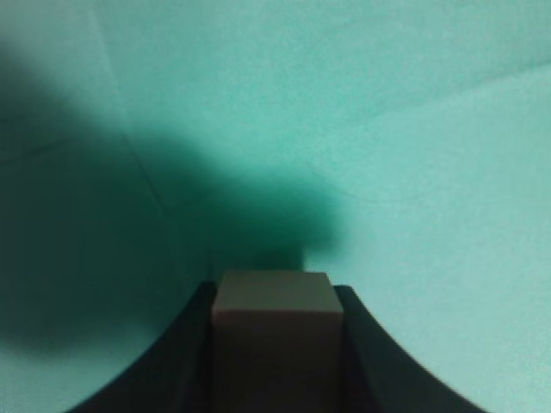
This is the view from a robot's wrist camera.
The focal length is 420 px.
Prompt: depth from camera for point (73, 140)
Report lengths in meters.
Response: 0.127 m.

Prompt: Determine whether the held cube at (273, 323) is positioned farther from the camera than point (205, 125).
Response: Nope.

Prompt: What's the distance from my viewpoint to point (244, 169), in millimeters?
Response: 132 mm.

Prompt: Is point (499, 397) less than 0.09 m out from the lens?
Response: Nope.

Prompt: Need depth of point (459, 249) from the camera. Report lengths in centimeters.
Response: 14.0 cm.

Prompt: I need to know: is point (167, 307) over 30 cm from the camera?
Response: Nope.

